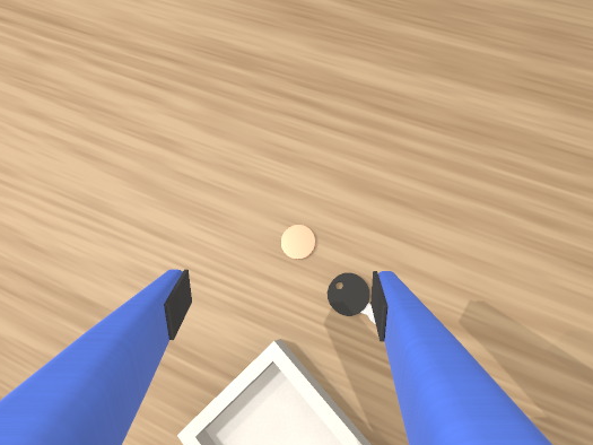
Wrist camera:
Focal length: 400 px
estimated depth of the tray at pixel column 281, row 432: 204 millimeters
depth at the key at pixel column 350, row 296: 211 millimeters
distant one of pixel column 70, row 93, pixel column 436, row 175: pixel column 70, row 93
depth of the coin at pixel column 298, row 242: 224 millimeters
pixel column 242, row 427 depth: 208 millimeters
